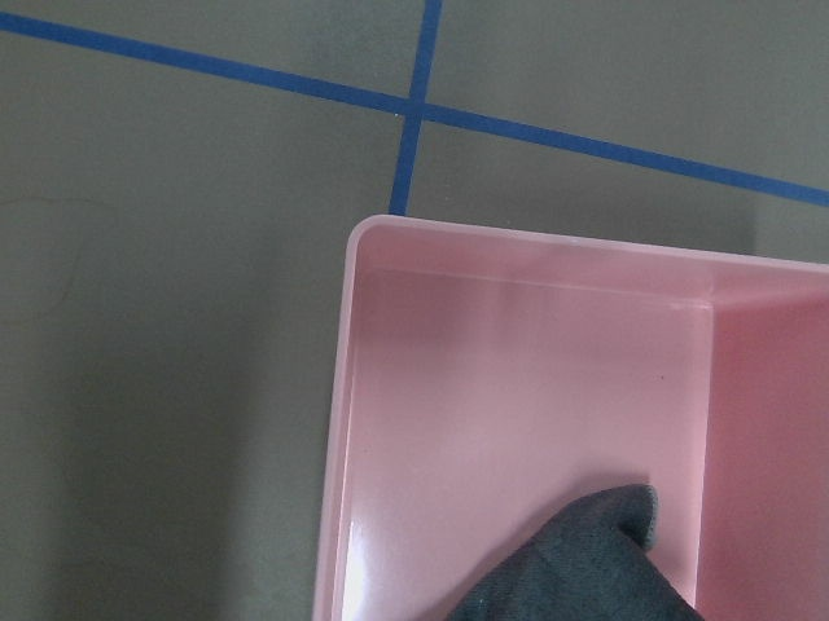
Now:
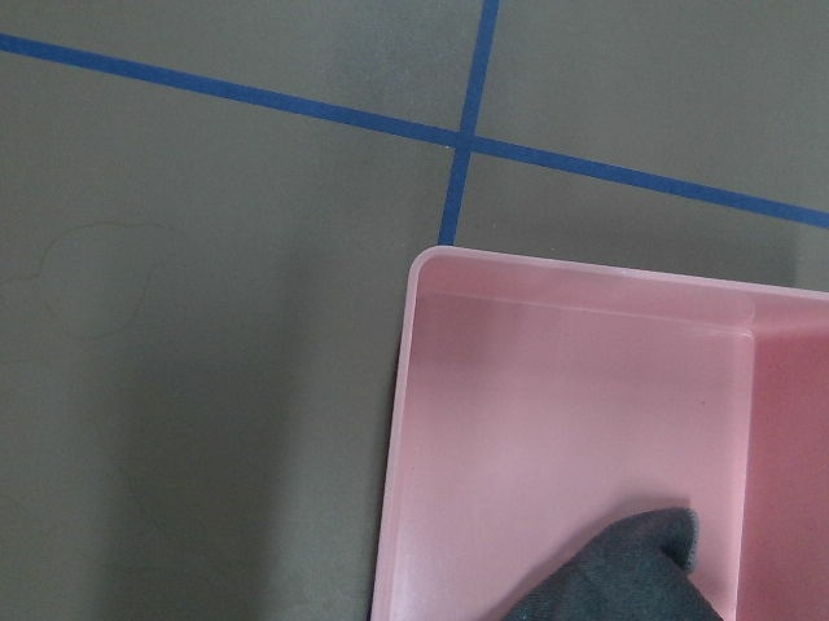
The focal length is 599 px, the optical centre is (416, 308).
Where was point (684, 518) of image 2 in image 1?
[643, 494]
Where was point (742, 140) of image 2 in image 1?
[702, 107]
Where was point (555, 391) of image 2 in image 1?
[511, 368]
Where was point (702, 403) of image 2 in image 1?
[662, 377]
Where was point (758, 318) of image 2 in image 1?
[717, 289]
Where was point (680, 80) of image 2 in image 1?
[638, 45]
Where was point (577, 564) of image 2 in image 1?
[534, 545]
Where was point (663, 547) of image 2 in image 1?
[621, 525]
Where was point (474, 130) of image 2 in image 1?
[424, 97]
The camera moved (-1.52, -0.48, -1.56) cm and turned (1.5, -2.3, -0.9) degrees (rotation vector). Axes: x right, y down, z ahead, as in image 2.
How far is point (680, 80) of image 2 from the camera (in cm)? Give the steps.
In image 1: (638, 45)
Lens distortion: small
Without the rotation = (638, 45) rotated by (-1.5, 2.3, 0.9) degrees = (667, 63)
Shift in y = 63 - 80 = -17 px
Pixels from centre = 63 - 308 = -245 px
Depth = (focal length · move down - pixels from centre · move ahead) / shift = (599 · (-0.48) - (-245) · (-1.56)) / (-17) = (-287.52 - 382.2) / (-17) = -669.72 / (-17) = 39.4 cm
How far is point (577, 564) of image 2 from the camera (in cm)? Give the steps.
In image 1: (534, 545)
Lens distortion: small
Without the rotation = (534, 545) rotated by (-1.5, 2.3, 0.9) degrees = (557, 568)
Shift in x = 557 - 577 = -20 px
Pixels from centre = 557 - 416 = 141 px
Depth = (focal length · move right - pixels from centre · move ahead) / shift = (599 · (-1.52) - 141 · (-1.56)) / (-20) = (-910.48 - (-219.96)) / (-20) = -690.52 / (-20) = 34.5 cm
